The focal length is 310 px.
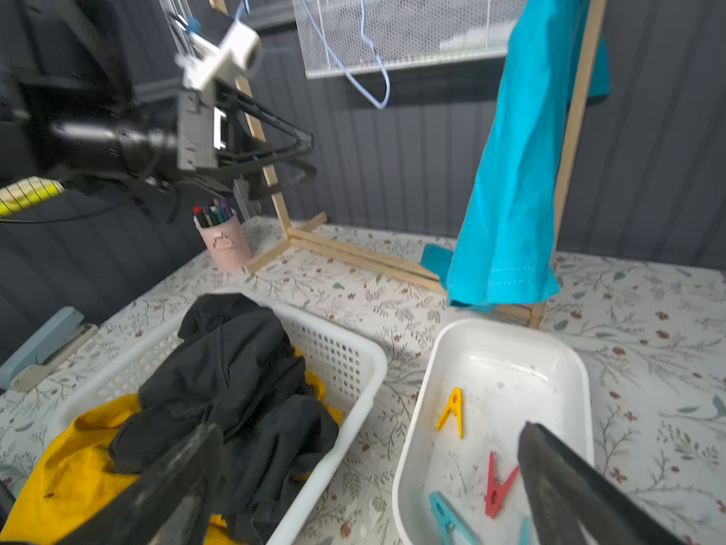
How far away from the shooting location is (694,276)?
1.654 feet

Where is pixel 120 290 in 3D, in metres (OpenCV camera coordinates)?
(-0.578, 0.039, 0.754)

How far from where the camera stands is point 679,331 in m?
0.433

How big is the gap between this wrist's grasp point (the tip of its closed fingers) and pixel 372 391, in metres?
0.241

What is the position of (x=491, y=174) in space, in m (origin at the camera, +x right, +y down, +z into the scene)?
(0.080, -0.057, 0.186)

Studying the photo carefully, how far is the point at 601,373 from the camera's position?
409mm

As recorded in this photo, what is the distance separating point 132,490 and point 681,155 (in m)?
0.729

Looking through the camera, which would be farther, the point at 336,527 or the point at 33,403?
the point at 33,403

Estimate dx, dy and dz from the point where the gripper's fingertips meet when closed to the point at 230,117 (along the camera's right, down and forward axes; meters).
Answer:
(-0.105, -0.160, 0.139)

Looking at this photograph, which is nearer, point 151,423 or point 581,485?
point 581,485

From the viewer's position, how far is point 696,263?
0.541 metres

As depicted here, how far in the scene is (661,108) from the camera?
0.451 m

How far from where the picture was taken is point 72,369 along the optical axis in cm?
59.0

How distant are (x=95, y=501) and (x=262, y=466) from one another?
153 mm

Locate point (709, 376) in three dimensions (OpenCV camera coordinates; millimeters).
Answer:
(449, 125, 379)

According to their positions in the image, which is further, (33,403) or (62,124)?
(33,403)

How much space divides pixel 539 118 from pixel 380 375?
0.890ft

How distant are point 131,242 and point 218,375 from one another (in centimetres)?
59.4

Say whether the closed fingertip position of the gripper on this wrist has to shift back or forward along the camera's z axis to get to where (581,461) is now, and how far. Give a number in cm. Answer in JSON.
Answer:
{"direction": "back", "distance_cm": 2.3}

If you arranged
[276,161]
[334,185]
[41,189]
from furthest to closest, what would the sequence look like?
[334,185], [41,189], [276,161]

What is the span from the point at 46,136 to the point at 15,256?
0.540 meters

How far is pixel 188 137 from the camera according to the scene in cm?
23.9

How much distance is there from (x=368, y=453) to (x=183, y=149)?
36.2 cm

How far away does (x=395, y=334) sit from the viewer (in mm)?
525

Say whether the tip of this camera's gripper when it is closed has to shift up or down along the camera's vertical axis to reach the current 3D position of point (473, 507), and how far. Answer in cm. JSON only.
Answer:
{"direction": "down", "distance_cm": 17.7}

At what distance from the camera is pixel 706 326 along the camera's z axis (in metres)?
0.432

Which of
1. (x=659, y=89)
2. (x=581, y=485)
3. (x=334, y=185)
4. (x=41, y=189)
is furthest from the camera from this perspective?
(x=334, y=185)
